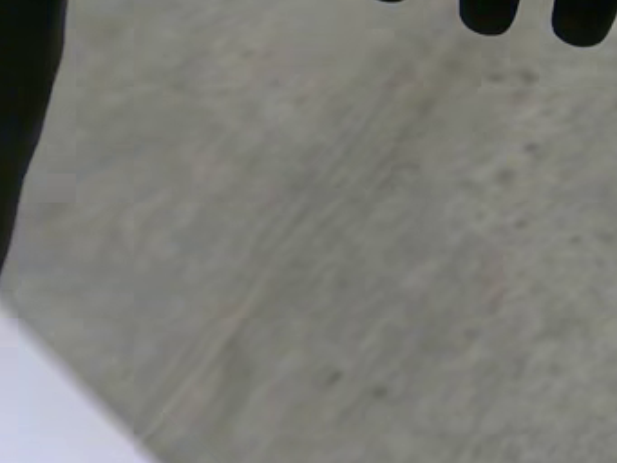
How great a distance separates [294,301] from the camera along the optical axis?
1.877 feet

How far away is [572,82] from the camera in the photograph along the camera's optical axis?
52.7cm

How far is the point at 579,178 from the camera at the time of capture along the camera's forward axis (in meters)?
0.51

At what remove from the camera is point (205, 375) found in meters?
0.59

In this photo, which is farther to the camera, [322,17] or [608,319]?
[322,17]

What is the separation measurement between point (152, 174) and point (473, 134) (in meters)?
0.28

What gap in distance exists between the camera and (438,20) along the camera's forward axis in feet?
1.89

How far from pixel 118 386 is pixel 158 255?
4.59 inches

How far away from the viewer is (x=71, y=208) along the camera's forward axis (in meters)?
0.67

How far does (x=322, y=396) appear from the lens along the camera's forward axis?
54.9 centimetres

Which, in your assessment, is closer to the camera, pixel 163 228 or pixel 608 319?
pixel 608 319

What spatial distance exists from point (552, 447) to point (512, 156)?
0.21m

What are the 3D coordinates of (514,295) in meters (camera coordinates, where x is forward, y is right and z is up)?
(0.512, 0.151, -0.047)

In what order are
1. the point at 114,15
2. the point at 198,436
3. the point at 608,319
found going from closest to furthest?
the point at 608,319 < the point at 198,436 < the point at 114,15

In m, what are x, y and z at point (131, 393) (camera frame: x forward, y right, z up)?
(0.609, -0.150, -0.138)

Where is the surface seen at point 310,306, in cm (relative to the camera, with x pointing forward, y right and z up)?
(56.7, 0.2, -6.0)

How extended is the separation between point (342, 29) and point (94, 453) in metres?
0.39

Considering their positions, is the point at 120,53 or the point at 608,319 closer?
the point at 608,319

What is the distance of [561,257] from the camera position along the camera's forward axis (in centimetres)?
50.5

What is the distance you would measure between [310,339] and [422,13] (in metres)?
0.28

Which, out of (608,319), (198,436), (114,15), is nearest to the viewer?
(608,319)

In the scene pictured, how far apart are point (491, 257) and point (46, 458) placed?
34.5 cm

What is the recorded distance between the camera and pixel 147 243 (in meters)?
0.63
